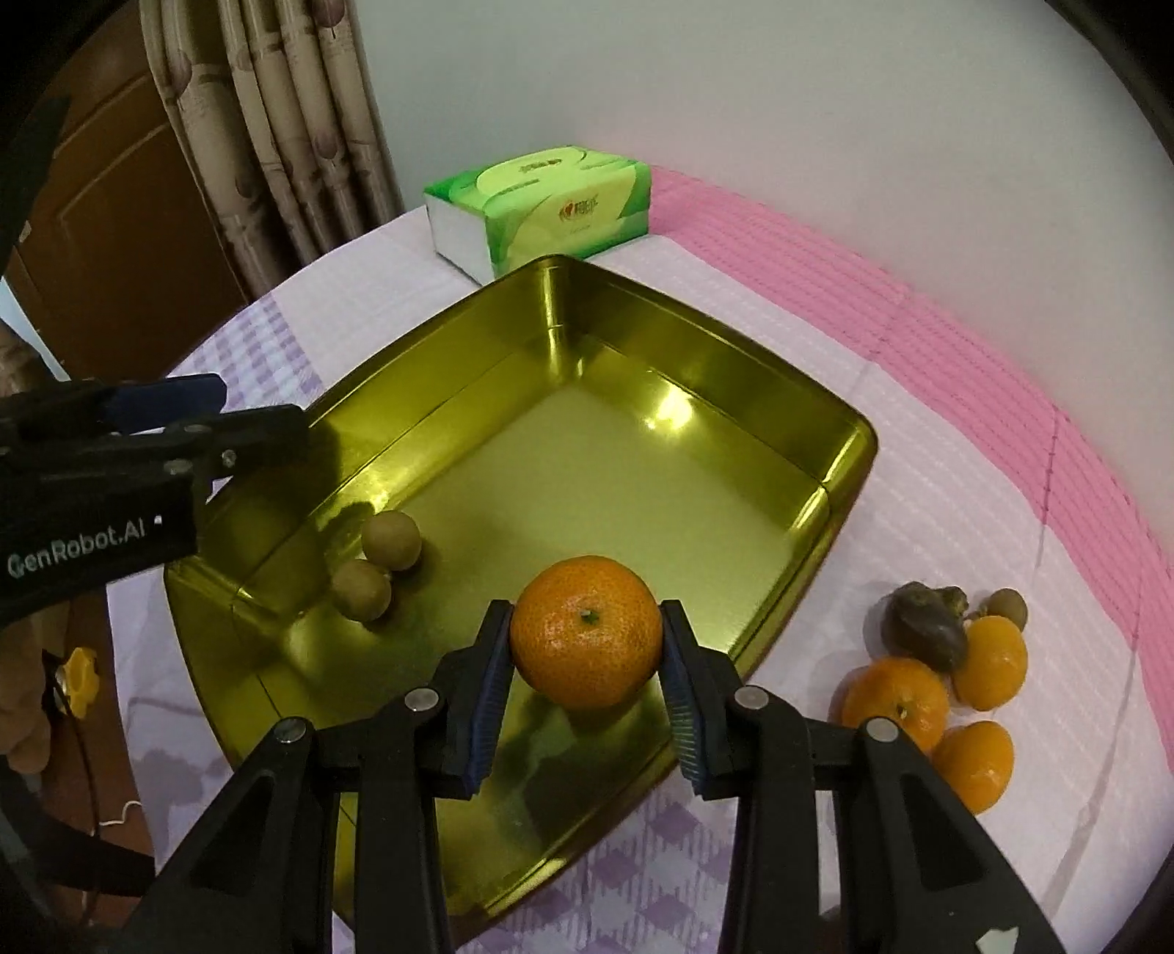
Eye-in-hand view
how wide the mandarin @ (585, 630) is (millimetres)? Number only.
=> 38
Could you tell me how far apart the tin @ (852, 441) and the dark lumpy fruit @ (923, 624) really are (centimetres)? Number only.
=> 7.4
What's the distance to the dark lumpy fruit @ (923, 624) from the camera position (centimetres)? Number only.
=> 12.3
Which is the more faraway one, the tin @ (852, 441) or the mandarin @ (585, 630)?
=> tin
